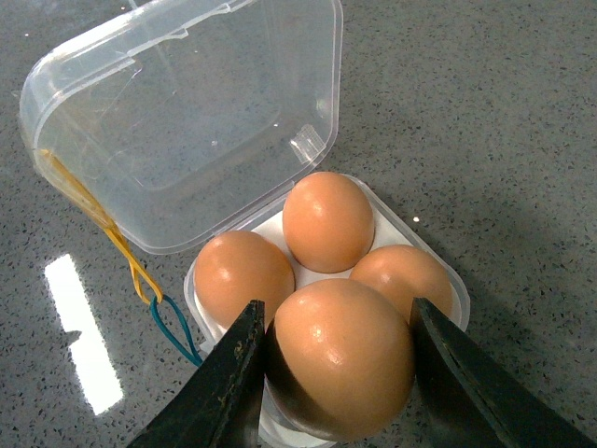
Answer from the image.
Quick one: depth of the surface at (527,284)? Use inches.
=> 7.3in
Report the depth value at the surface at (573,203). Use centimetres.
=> 20.3cm
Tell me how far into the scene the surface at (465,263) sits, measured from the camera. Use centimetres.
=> 19.5cm
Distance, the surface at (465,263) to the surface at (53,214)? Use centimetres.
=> 26.8cm
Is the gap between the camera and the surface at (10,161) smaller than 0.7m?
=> yes
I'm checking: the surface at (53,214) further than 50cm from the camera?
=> no
